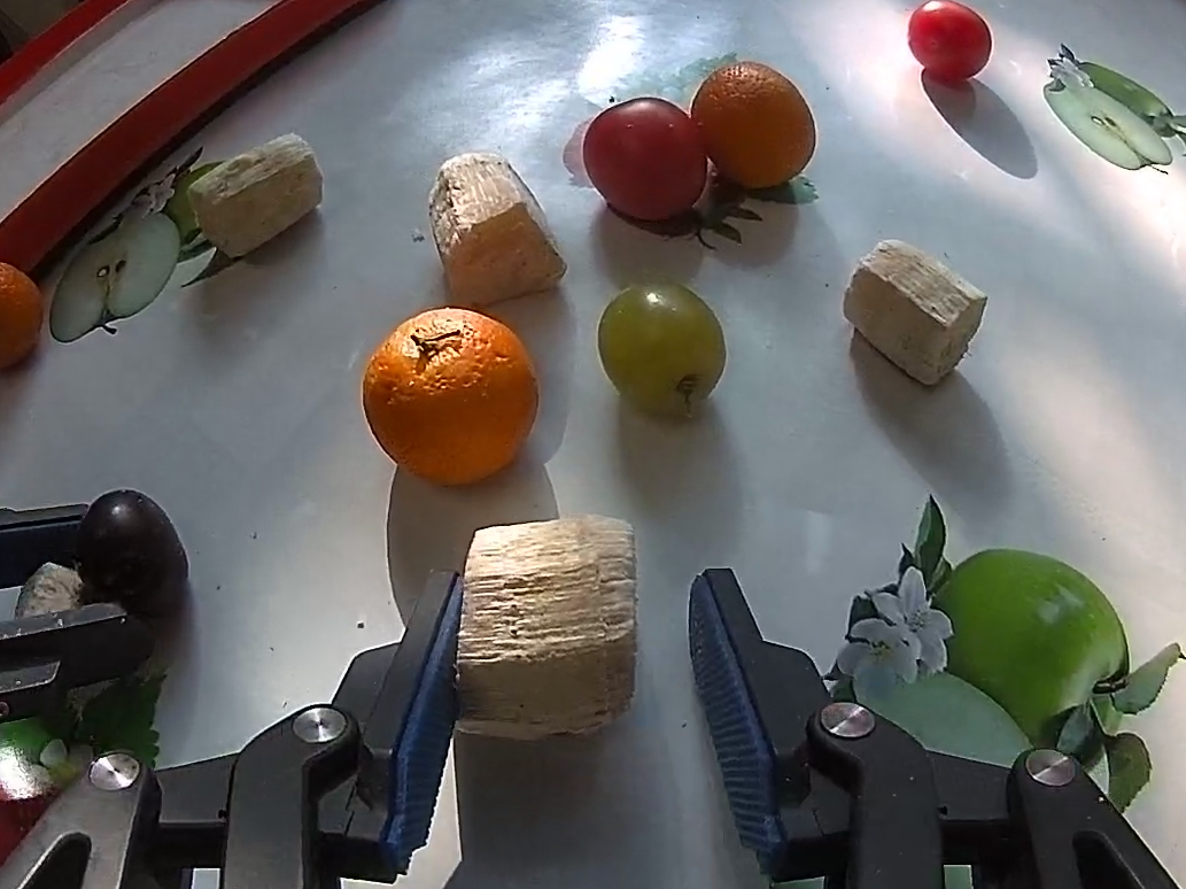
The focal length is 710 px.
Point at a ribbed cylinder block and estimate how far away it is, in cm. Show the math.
Position in the image: (548, 626)
Opposite edges: (459, 627), (636, 627)
Size in the image = 636 - 459 = 177 px
True size: about 2.6 cm
Distance from the camera = focal length * true size / size in the image = 710 * 2.6 / 177 = 10.4 cm
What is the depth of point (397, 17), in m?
0.27
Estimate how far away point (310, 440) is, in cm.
15.6
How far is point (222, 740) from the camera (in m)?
0.12
